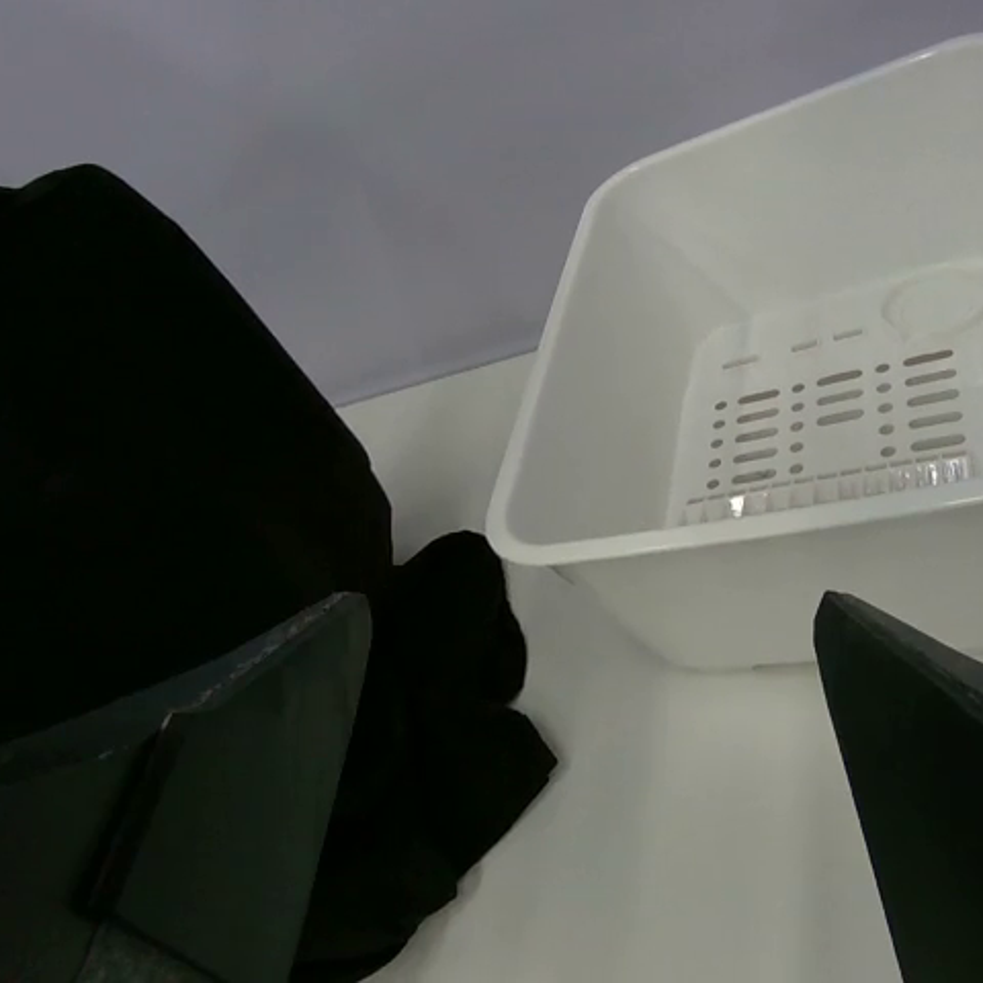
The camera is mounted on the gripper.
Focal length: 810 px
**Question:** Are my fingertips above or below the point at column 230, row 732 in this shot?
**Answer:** above

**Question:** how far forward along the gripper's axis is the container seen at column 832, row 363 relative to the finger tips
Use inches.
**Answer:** 13.4 inches

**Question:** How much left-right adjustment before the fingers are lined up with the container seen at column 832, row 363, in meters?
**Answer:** right by 0.163 meters

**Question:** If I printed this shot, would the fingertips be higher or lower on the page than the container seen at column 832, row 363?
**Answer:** lower

